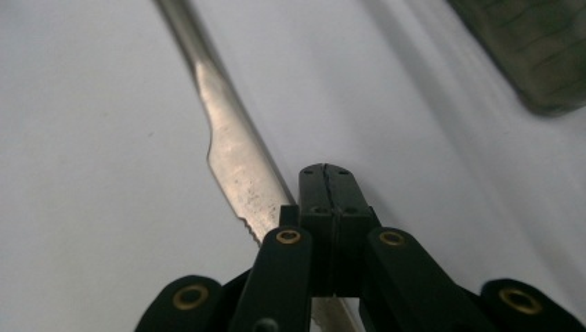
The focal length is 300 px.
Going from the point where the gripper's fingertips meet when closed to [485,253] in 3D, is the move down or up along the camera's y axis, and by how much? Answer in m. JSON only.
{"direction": "down", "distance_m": 0.024}

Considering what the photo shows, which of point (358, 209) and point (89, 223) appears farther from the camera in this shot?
point (89, 223)

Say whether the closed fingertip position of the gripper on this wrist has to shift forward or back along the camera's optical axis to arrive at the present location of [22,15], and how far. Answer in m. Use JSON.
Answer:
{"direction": "forward", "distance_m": 0.018}

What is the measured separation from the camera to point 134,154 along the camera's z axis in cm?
11.6

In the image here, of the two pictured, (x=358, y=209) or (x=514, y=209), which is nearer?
(x=358, y=209)

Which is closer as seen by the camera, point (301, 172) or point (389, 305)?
point (389, 305)

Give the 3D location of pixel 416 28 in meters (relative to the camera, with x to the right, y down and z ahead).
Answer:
(0.049, -0.055, 0.119)

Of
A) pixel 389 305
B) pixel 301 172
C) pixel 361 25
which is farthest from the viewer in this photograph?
pixel 361 25

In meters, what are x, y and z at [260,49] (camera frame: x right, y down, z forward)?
(-0.013, -0.047, 0.121)

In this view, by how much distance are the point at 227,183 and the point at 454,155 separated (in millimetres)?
84

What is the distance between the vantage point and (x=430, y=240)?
0.345 ft

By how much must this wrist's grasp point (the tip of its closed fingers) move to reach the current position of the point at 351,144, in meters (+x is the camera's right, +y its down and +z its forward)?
(0.013, -0.015, 0.000)

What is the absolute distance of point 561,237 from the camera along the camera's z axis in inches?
4.05

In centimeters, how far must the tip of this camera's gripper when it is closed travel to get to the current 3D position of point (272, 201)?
1.7

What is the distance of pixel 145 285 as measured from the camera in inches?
4.24

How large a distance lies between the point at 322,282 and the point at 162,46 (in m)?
0.11

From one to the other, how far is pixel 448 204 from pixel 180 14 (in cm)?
13.0

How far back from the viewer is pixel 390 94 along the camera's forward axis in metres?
0.12

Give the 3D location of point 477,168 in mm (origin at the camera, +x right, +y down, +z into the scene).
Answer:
(67, 1, 109)

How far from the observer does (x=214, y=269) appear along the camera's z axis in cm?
10.7

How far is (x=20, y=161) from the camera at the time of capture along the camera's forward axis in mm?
119

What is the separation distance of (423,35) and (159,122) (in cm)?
11.0

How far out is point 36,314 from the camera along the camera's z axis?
10.8 centimetres

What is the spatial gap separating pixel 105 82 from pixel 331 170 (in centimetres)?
10.0

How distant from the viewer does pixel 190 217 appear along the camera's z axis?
11.1 centimetres

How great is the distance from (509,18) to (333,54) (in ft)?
0.19

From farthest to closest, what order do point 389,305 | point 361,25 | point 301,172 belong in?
point 361,25 > point 301,172 > point 389,305
